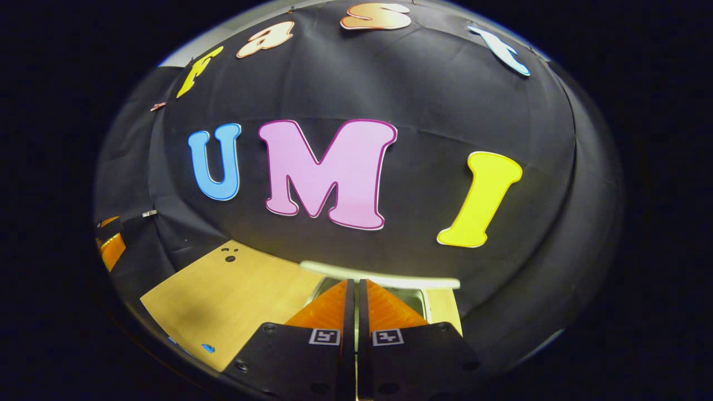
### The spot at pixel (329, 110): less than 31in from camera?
yep

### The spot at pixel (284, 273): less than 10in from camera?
nope

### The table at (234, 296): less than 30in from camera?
yep

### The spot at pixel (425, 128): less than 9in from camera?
nope

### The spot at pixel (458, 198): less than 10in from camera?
nope

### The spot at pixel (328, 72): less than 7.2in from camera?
nope

